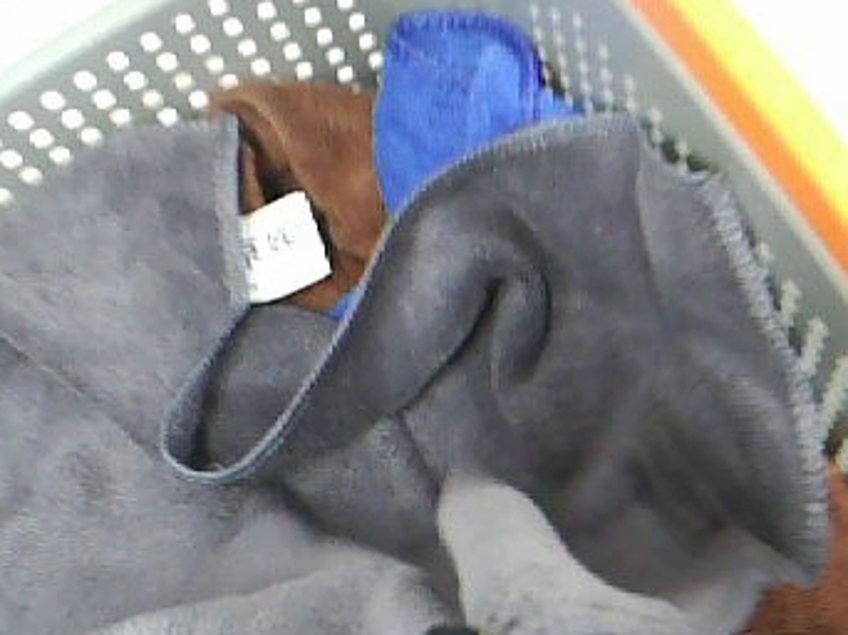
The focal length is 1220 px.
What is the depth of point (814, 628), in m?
0.307
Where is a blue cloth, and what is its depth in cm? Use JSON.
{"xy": [457, 90], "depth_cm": 33.4}
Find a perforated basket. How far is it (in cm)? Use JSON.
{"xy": [50, 3], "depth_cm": 30.2}
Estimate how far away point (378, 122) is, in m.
0.353
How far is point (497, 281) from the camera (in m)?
0.335
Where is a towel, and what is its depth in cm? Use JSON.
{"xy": [199, 574], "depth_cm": 35.0}
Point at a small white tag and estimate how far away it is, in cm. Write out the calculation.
Location: (276, 249)
Edge pixels: (265, 206), (294, 294)
Apparent span = sqrt((294 - 265)^2 + (294 - 206)^2) = 93 px
Physical span ≈ 2.7 cm
Distance from the camera = focal length * physical span / apparent span = 1220 * 2.7 / 93 = 35.4 cm
